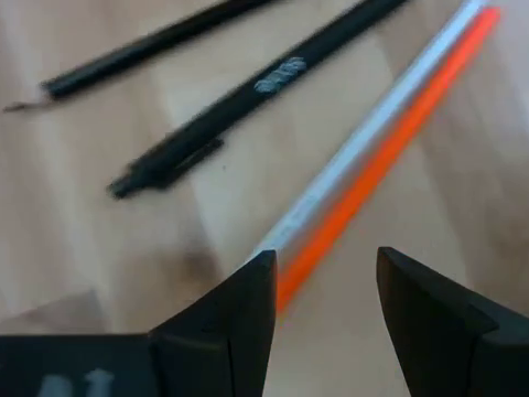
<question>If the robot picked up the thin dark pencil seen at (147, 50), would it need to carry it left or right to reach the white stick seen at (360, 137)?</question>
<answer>right</answer>
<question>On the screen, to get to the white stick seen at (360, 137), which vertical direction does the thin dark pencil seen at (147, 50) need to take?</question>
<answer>down</answer>
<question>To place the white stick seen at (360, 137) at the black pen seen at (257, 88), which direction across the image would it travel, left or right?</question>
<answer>left</answer>
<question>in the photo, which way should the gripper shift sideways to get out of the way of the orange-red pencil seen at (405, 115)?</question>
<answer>left</answer>
